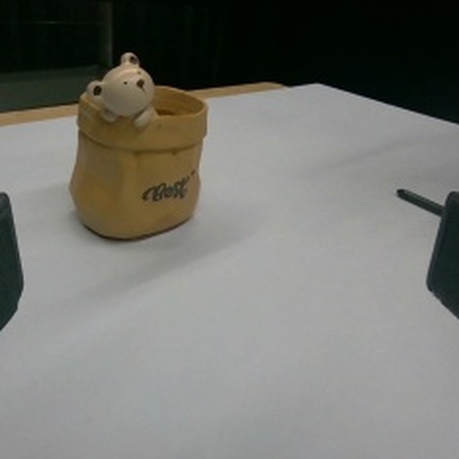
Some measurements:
* **the pot aperture needed:** 7.3 cm
